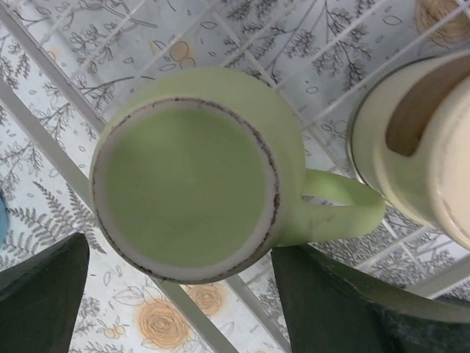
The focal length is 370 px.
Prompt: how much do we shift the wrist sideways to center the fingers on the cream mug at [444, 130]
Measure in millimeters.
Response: 81 right

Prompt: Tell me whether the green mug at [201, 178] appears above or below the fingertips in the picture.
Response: above

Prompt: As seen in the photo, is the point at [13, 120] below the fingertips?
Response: no

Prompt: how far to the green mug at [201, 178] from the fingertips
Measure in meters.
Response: 0.051

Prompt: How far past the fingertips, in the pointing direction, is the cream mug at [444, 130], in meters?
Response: 0.005

